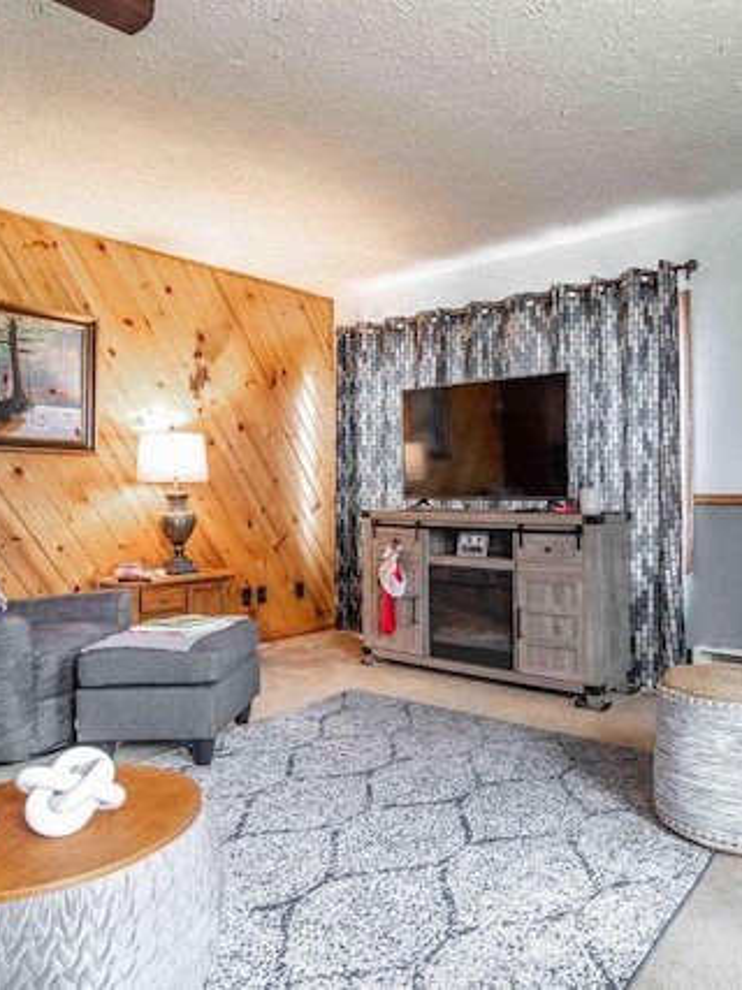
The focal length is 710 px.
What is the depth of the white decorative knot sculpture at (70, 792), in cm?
152.2
